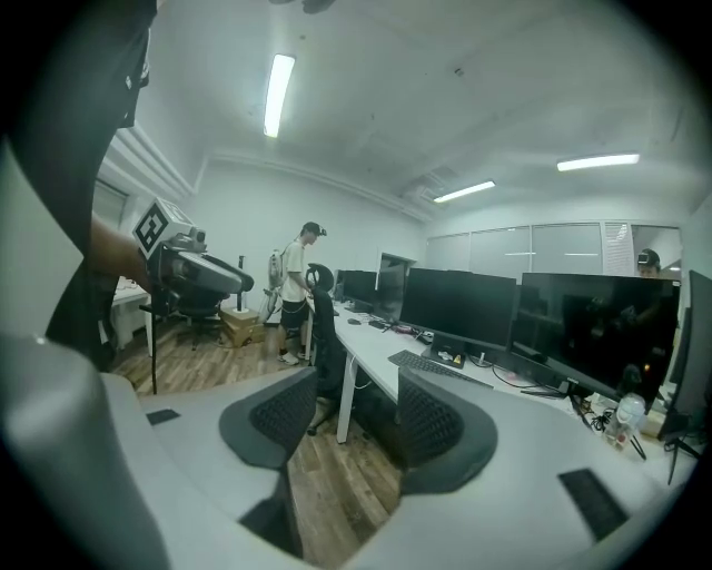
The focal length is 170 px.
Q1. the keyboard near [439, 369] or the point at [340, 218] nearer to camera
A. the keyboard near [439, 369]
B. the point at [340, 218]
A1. A

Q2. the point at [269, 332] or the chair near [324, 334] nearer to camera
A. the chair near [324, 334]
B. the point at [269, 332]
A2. A

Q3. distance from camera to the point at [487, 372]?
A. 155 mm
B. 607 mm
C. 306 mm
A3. B

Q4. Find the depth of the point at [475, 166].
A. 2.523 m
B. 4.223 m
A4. A

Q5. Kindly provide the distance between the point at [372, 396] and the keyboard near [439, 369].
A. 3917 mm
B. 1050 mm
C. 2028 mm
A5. B

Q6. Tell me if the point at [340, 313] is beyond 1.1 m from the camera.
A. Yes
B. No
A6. A

